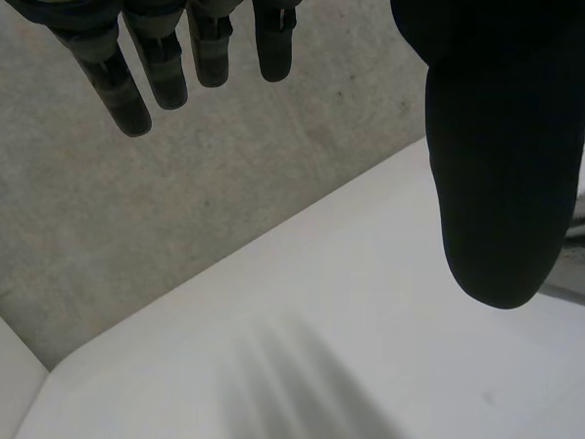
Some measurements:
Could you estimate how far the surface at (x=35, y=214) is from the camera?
0.580 m
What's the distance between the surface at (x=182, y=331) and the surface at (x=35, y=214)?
0.303 m
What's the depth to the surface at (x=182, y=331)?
0.502 m
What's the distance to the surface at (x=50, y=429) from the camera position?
0.424 m
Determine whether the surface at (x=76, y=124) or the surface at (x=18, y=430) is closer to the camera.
the surface at (x=18, y=430)
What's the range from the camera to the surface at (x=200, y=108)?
0.633 m
